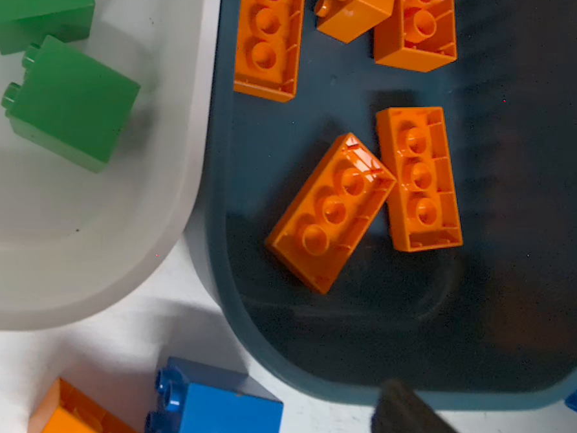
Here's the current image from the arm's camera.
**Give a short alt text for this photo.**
Toy bricks sorted by color in tubs

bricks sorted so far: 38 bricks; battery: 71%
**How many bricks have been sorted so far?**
So far, 38 bricks have been sorted.

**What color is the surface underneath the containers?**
White

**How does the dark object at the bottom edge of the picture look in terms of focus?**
Blurry and out of focus

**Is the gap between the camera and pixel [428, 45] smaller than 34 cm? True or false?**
true

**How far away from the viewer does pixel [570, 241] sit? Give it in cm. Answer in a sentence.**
In this image, the depth of pixel [570, 241] is roughly 21.8 cm.

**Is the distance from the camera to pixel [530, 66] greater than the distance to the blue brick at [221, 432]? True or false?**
true

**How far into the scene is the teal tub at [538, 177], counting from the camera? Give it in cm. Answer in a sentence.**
Looking through the camera, the teal tub at [538, 177] is about 22.9 cm away.

